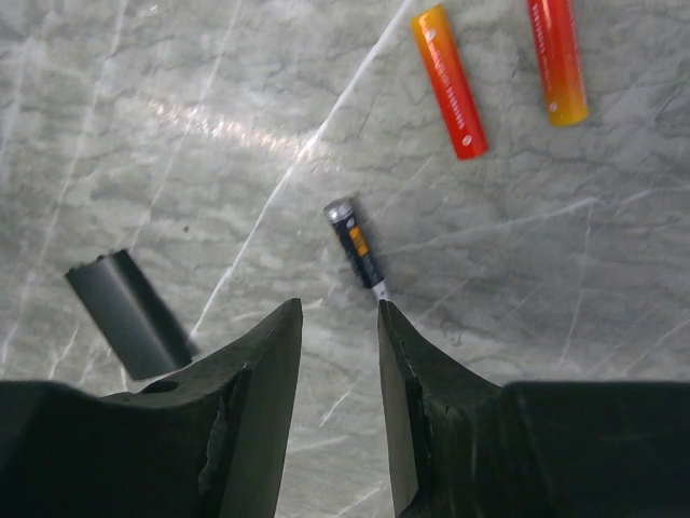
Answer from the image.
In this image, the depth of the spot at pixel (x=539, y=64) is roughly 11.7 centimetres.
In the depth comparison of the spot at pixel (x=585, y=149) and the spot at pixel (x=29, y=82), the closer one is the spot at pixel (x=585, y=149).
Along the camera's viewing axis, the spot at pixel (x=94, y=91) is 15.4 centimetres out.
